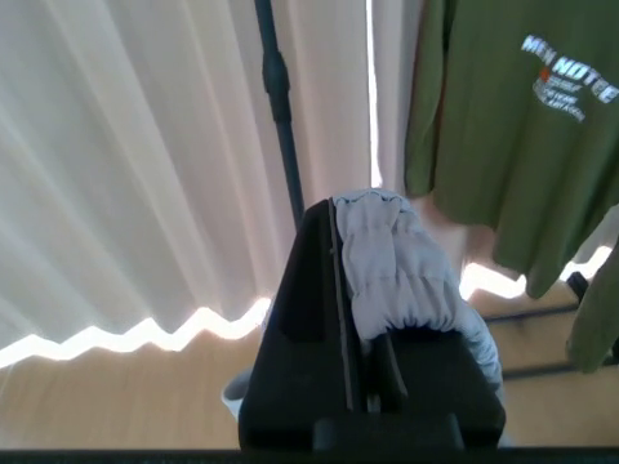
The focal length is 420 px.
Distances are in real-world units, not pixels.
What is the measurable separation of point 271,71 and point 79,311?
95.7 centimetres

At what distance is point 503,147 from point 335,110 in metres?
0.30

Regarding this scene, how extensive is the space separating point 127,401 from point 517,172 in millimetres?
1106

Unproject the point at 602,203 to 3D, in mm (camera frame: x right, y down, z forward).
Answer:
(415, -41, 590)

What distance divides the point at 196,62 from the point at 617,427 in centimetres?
116.6

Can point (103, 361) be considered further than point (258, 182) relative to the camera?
Yes

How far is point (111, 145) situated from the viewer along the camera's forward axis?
2.660 feet

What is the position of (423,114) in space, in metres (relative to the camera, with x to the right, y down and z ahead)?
(0.210, -0.218, 0.775)

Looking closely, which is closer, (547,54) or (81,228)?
(547,54)

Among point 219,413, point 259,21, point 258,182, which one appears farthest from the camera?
point 219,413

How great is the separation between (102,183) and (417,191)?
25.89 inches

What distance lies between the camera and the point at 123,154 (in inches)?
32.73

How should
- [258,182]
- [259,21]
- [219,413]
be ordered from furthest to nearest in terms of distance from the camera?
[219,413] > [258,182] > [259,21]

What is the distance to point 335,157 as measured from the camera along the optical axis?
34.27 inches

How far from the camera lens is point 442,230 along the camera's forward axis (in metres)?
1.05

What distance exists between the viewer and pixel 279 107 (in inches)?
22.44

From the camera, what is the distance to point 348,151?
2.789ft

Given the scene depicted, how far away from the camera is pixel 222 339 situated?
123.9cm

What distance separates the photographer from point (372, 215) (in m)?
0.10

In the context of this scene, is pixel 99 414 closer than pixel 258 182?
No

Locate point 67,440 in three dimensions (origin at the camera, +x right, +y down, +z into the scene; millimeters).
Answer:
(-629, 542, 1098)

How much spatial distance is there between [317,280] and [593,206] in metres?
0.66

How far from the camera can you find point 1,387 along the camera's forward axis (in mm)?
1226
